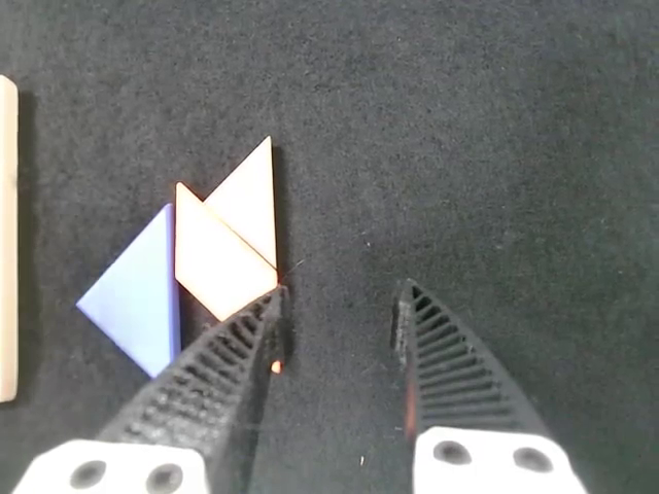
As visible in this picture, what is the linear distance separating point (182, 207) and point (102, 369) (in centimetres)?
6.4

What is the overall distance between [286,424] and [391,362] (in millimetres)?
42

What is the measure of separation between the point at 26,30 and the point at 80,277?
0.107 m

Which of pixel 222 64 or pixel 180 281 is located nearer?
pixel 180 281

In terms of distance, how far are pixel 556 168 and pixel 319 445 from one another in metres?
0.132

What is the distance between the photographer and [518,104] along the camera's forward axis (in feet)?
0.591

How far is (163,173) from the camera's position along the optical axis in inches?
7.02

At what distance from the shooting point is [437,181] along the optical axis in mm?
175

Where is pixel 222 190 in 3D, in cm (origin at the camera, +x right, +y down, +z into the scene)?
(-3.6, -1.8, 16.9)

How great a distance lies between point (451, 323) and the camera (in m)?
0.114

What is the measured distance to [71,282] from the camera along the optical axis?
172 mm

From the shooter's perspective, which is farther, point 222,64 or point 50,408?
point 222,64

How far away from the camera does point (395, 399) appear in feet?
0.531

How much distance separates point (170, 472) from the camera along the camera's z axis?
0.076 metres

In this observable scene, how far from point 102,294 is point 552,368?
15.7cm

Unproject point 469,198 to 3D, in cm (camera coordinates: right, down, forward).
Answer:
(5.4, -1.6, 17.4)

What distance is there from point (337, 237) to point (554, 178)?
84mm

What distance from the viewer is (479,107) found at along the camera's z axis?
7.09 inches

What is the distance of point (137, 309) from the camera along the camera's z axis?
16.1 cm

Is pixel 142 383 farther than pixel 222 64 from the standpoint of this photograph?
No

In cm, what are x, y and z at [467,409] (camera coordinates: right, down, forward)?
(2.8, 3.2, 9.0)
